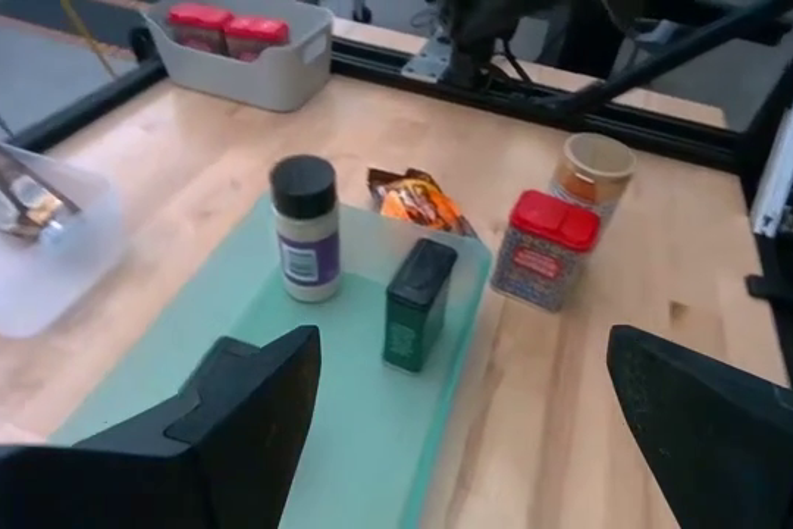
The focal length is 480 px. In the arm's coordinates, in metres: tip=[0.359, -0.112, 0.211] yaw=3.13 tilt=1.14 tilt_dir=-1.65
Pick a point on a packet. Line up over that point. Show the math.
Packet: pixel (419, 199)
Where the gripper would land: below the picture
Gap right in the picture ≈ 0.017 m
Gap up in the picture ≈ 0.309 m
Picture right, in the arm's axes = (cos(yaw), sin(yaw)) = (cos(3.13), sin(3.13)) = (-1.000, 0.012)
Picture up, in the arm's axes = (-sin(yaw), cos(yaw)) = (-0.012, -1.000)
Move = gap right × picture right + gap up × picture up = 0.017 × (-1.000, 0.012) + 0.309 × (-0.012, -1.000) = (-0.021, -0.309) m
Target = tip + move = (0.359, -0.112) + (-0.021, -0.309) = (0.338, -0.421) m
Length of the move = √((-0.021)² + (-0.309)²) = 0.310 m
Already lined up (within 0.02 m)? 0.310 ≥ 0.02, so no
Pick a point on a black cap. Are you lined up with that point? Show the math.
Black cap: pixel (304, 187)
Where the gripper would land: below the picture
Gap right in the picture ≈ -0.070 m
Gap up in the picture ≈ 0.192 m
Picture right, in the arm's axes = (cos(yaw), sin(yaw)) = (cos(3.13), sin(3.13)) = (-1.000, 0.012)
Picture up, in the arm's axes = (-sin(yaw), cos(yaw)) = (-0.012, -1.000)
Move = gap right × picture right + gap up × picture up = -0.070 × (-1.000, 0.012) + 0.192 × (-0.012, -1.000) = (0.068, -0.193) m
Target = tip + move = (0.359, -0.112) + (0.068, -0.193) = (0.427, -0.305) m
Length of the move = √(0.068² + (-0.193)²) = 0.205 m
Lined up (within 0.02 m)? 0.205 ≥ 0.02, so no
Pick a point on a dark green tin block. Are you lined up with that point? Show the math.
Dark green tin block: pixel (419, 300)
Where the gripper would land: below the picture
Gap right in the picture ≈ 0.009 m
Gap up in the picture ≈ 0.130 m
Picture right, in the arm's axes = (cos(yaw), sin(yaw)) = (cos(3.13), sin(3.13)) = (-1.000, 0.012)
Picture up, in the arm's axes = (-sin(yaw), cos(yaw)) = (-0.012, -1.000)
Move = gap right × picture right + gap up × picture up = 0.009 × (-1.000, 0.012) + 0.130 × (-0.012, -1.000) = (-0.011, -0.130) m
Target = tip + move = (0.359, -0.112) + (-0.011, -0.130) = (0.348, -0.242) m
Length of the move = √((-0.011)² + (-0.130)²) = 0.130 m
Lined up (within 0.02 m)? 0.130 ≥ 0.02, so no
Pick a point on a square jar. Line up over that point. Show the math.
Square jar: pixel (544, 252)
Where the gripper would land: below the picture
Gap right in the picture ≈ 0.108 m
Gap up in the picture ≈ 0.202 m
Picture right, in the arm's axes = (cos(yaw), sin(yaw)) = (cos(3.13), sin(3.13)) = (-1.000, 0.012)
Picture up, in the arm's axes = (-sin(yaw), cos(yaw)) = (-0.012, -1.000)
Move = gap right × picture right + gap up × picture up = 0.108 × (-1.000, 0.012) + 0.202 × (-0.012, -1.000) = (-0.110, -0.201) m
Target = tip + move = (0.359, -0.112) + (-0.110, -0.201) = (0.249, -0.313) m
Length of the move = √((-0.110)² + (-0.201)²) = 0.229 m
Already lined up (within 0.02 m)? 0.229 ≥ 0.02, so no
